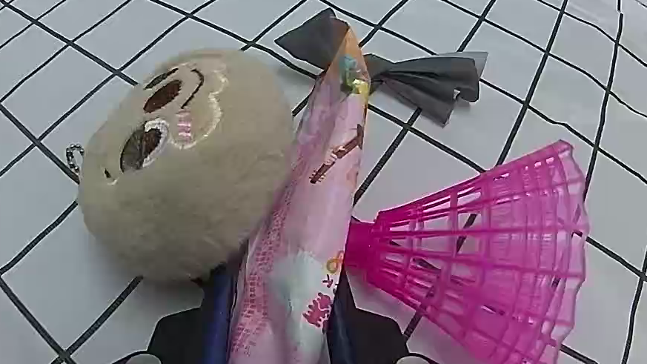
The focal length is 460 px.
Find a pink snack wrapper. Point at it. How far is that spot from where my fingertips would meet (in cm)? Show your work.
Where the fingertips would meet: pixel (279, 301), depth ≈ 12.9 cm
Pink snack wrapper: pixel (292, 264), depth ≈ 10.4 cm
Ahead = object depth − fingertip depth = 10.4 − 12.9 = -2.5 cm
Right of the fingertips ≈ 0.3 cm
Down from the fingertips ≈ -1.6 cm
Straight-line distance = √(ahead² + right² + down²) = √((-2.5)² + 0.3² + (-1.6)²) = 3.0 cm
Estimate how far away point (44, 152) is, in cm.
16.7
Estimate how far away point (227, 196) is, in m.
0.106
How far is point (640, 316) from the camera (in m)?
0.124
